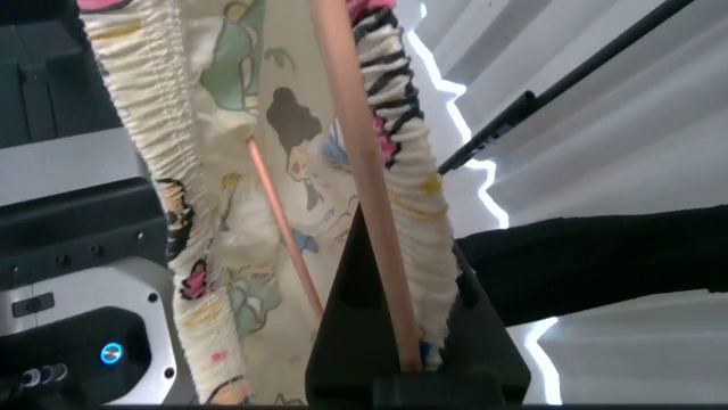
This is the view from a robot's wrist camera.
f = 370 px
[request] Find which of point 589,353 and point 673,180 lies farther from the camera.
[reply] point 589,353
[request] Work out whether point 639,345 or point 531,64 is the more distant one.
[reply] point 531,64
[request] What distance is point 578,38 from the camera at? (in centimeters)
[reply] 107.4cm
